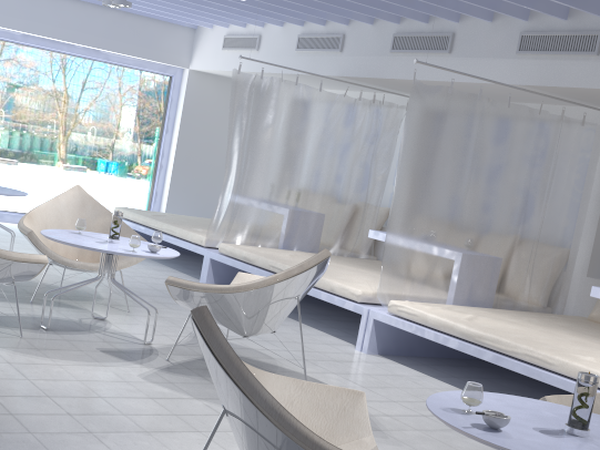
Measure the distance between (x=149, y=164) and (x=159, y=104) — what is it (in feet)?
2.64

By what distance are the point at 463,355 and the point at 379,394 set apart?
5.95 ft

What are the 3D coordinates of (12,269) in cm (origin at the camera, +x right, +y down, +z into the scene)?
(-151, 24, 508)

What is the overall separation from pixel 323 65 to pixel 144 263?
2469 mm

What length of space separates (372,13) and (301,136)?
127 cm

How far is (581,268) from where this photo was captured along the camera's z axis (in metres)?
7.79

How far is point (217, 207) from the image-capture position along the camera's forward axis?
27.9 feet

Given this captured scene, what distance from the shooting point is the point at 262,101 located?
853 centimetres

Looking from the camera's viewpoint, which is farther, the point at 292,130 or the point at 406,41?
the point at 292,130

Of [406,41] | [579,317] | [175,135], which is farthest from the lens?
[175,135]

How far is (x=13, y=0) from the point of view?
993cm

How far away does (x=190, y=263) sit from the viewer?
32.1 feet

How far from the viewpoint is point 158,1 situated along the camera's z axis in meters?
9.68

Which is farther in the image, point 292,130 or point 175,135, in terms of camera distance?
point 175,135

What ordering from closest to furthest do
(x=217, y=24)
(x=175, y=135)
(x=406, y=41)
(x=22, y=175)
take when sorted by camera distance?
(x=406, y=41)
(x=217, y=24)
(x=175, y=135)
(x=22, y=175)

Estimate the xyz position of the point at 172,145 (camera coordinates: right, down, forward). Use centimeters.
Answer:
(-148, -92, 1133)

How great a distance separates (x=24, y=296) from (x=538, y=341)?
3.27 metres

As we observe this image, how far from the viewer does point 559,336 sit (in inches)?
245

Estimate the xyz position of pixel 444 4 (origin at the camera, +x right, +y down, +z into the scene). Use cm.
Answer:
(103, -157, 718)

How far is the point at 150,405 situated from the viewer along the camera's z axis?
14.4 feet

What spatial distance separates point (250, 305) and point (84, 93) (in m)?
7.92

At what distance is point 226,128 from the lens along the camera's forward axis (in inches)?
457

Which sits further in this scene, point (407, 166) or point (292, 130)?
point (292, 130)
